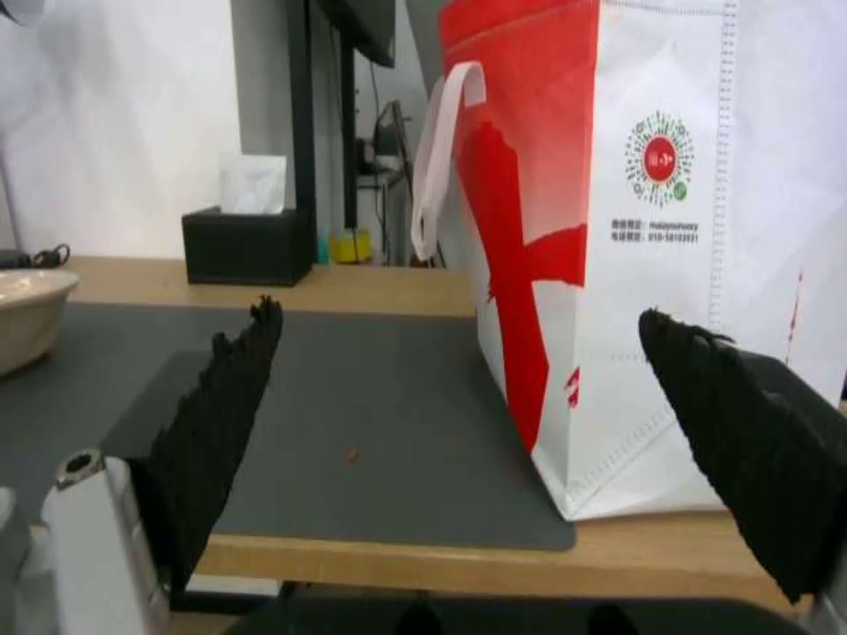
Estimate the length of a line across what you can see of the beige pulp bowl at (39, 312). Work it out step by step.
Physical span ≈ 10.6 cm
Opposite edges: (39, 271), (39, 356)
Span in the image = 356 - 271 = 85 px
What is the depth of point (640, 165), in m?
0.28
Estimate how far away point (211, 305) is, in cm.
68.7
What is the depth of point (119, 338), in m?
0.58
